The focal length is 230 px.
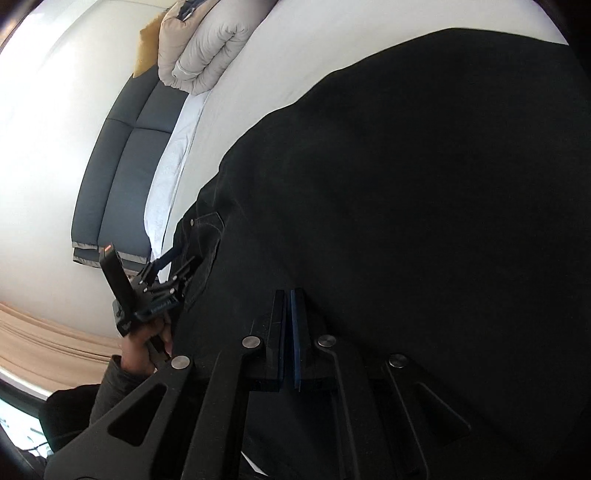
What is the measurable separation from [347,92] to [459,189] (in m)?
0.095

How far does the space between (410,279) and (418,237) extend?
0.73 inches

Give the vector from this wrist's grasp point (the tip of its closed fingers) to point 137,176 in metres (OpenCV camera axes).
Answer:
(-0.889, -0.393, 0.917)

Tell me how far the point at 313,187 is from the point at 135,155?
1.372m

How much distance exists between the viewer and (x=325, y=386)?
0.069 meters

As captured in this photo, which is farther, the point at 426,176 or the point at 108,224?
the point at 108,224

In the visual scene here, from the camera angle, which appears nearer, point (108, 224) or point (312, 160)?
point (312, 160)

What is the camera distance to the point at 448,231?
79 millimetres

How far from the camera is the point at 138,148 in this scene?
1043 millimetres

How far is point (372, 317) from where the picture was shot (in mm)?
95

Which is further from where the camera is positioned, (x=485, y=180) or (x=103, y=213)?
(x=103, y=213)

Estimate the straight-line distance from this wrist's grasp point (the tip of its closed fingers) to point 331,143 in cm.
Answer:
9.7

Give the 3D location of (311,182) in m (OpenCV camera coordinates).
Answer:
(0.011, -0.034, 0.135)

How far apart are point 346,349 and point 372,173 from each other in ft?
0.275

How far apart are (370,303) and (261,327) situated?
0.166 ft

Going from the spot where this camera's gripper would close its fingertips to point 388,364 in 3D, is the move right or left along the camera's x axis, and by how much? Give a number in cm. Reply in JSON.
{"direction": "right", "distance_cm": 3.3}

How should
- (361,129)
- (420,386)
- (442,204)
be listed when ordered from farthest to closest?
1. (361,129)
2. (442,204)
3. (420,386)

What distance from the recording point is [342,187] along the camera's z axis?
0.120m

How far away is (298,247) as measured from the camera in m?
0.134

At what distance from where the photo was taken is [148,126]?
3.483 ft

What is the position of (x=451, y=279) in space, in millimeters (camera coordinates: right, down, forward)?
(63, 16, 75)

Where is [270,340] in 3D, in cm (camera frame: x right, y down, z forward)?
(-0.9, 4.2, 8.7)

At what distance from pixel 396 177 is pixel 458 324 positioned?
7.2 centimetres

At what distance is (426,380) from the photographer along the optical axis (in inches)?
2.27

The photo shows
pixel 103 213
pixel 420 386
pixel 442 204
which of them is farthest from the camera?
pixel 103 213

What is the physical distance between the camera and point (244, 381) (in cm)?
6.6

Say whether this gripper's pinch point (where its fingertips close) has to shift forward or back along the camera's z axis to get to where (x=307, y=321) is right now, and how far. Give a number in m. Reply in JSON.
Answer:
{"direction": "back", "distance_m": 0.030}
